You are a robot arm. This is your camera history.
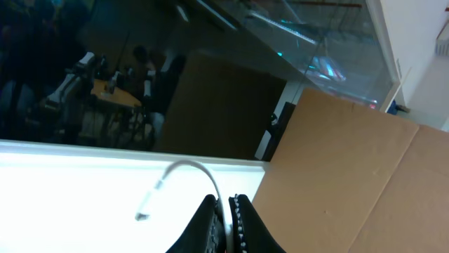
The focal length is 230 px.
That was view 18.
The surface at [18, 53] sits 38.1 cm from the camera.
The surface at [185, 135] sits 70.5 cm from the camera.
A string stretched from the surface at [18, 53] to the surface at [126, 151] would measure 28.6 cm.
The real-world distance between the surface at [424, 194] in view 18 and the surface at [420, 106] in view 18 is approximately 269.6 cm.
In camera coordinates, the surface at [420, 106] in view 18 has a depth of 269.6 cm.
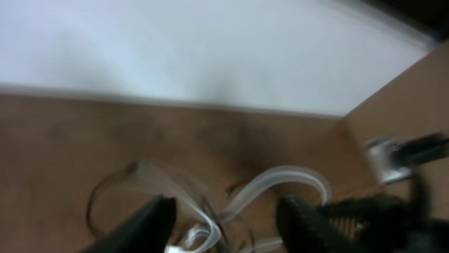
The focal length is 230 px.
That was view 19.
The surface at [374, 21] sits 54.3 cm from the camera.
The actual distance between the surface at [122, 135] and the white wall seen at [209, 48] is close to 27.1 cm.
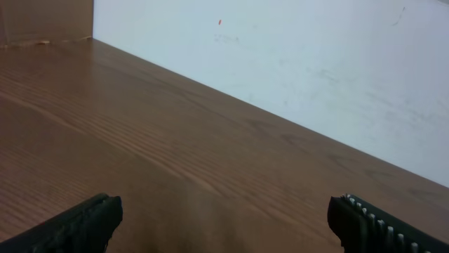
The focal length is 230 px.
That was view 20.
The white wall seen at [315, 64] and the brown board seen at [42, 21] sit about 64.2 cm from each other.
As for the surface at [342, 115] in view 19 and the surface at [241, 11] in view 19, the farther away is the surface at [342, 115] in view 19.
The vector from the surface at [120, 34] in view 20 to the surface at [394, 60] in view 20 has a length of 68.8 cm.
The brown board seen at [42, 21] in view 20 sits 51.6 cm from the camera.
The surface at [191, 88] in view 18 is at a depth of 64.9 cm.
